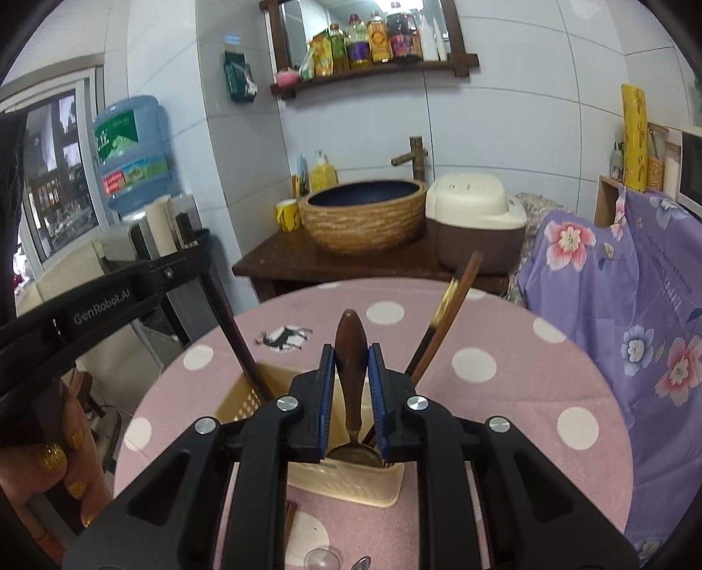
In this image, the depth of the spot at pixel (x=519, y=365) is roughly 0.341 meters.
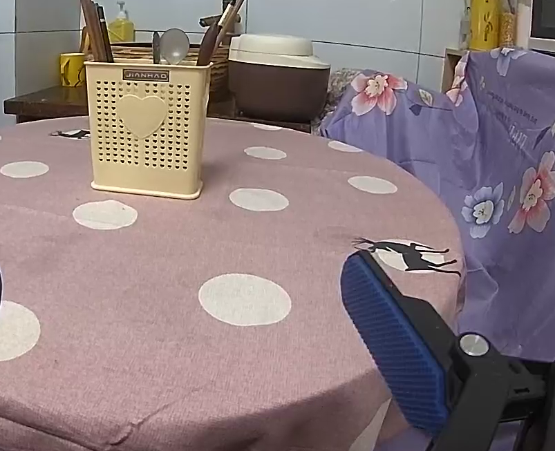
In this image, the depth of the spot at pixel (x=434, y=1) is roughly 1.237 meters.
